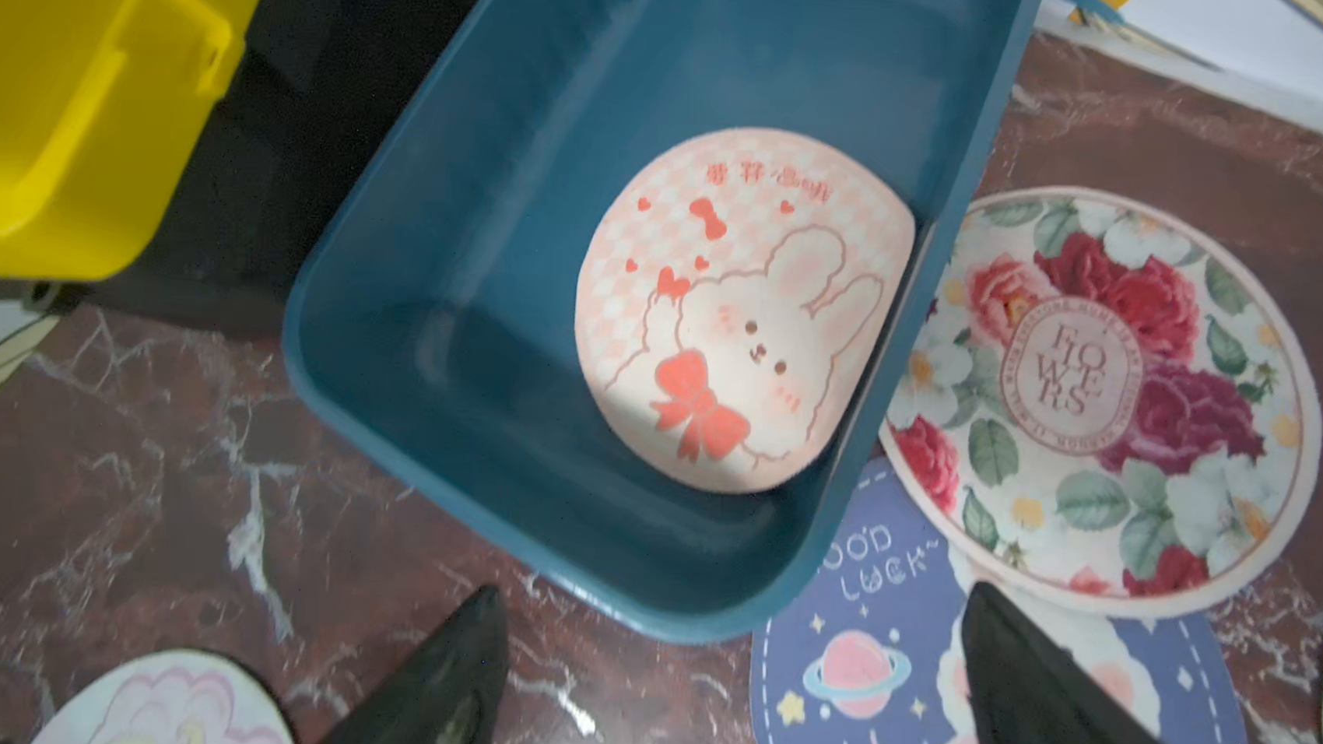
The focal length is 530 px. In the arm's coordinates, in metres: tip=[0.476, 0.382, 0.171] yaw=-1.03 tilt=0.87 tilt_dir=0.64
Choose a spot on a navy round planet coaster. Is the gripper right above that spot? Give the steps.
Navy round planet coaster: at (870, 666)
Going straight down, the gripper lands at: (760, 582)
Gap right in the image ≈ 0.039 m
Gap up in the image ≈ -0.032 m
Image right, in the arm's axes = (cos(yaw), sin(yaw)) = (cos(-1.03), sin(-1.03)) = (0.515, -0.857)
Image up, in the arm's axes = (-sin(yaw), cos(yaw)) = (0.857, 0.515)
Move = gap right × image right + gap up × image up = 0.039 × (0.515, -0.857) + (-0.032) × (0.857, 0.515) = (-0.007, -0.050) m
Goal = tip + move = (0.476, 0.382) + (-0.007, -0.050) = (0.469, 0.332) m
Length of the move = √((-0.007)² + (-0.050)²) = 0.050 m
Lined up (within 0.02 m)? 0.050 ≥ 0.02, so no
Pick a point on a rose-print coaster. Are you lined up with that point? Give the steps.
Rose-print coaster: at (1111, 392)
Going straight down, the gripper lands at: (760, 582)
Gap right in the image ≈ 0.152 m
Gap up in the image ≈ 0.069 m
Image right, in the arm's axes = (cos(yaw), sin(yaw)) = (cos(-1.03), sin(-1.03)) = (0.515, -0.857)
Image up, in the arm's axes = (-sin(yaw), cos(yaw)) = (0.857, 0.515)
Move = gap right × image right + gap up × image up = 0.152 × (0.515, -0.857) + 0.069 × (0.857, 0.515) = (0.137, -0.095) m
Goal = tip + move = (0.476, 0.382) + (0.137, -0.095) = (0.613, 0.287) m
Length of the move = √(0.137² + (-0.095)²) = 0.167 m
Lined up (within 0.02 m)? 0.167 ≥ 0.02, so no
